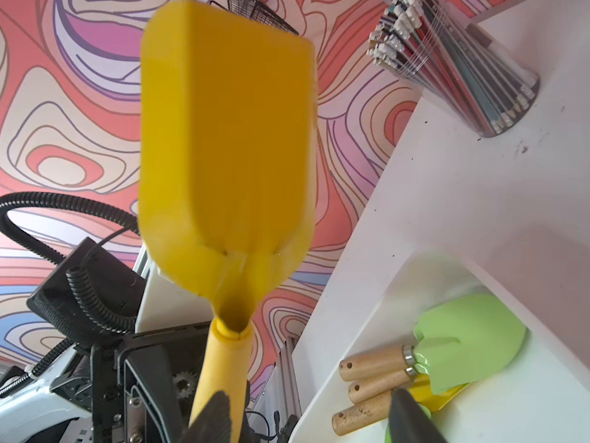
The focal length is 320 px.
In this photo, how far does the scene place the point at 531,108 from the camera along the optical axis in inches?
13.88

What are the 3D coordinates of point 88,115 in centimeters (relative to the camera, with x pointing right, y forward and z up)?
(-38.6, 61.8, 18.5)

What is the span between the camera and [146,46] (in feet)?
0.34

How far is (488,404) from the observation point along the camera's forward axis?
26.3 centimetres

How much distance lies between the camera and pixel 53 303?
238mm

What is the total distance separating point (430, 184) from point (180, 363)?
415mm

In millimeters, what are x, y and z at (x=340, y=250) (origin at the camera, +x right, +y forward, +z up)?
(107, 744, -63)

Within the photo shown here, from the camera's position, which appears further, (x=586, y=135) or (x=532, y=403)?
(x=586, y=135)

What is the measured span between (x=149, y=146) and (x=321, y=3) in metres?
0.64

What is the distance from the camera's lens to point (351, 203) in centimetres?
72.1

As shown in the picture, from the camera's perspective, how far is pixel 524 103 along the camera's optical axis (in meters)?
0.35

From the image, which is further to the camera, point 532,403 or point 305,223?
point 532,403

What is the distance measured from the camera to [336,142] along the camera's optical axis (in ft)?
2.25

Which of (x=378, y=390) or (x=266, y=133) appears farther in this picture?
(x=378, y=390)

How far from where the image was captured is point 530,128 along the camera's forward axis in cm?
34.3

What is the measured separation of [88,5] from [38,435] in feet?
2.05

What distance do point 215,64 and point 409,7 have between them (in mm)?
297

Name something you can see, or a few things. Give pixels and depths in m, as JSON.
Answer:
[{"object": "blade", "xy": [228, 138], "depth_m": 0.103}]
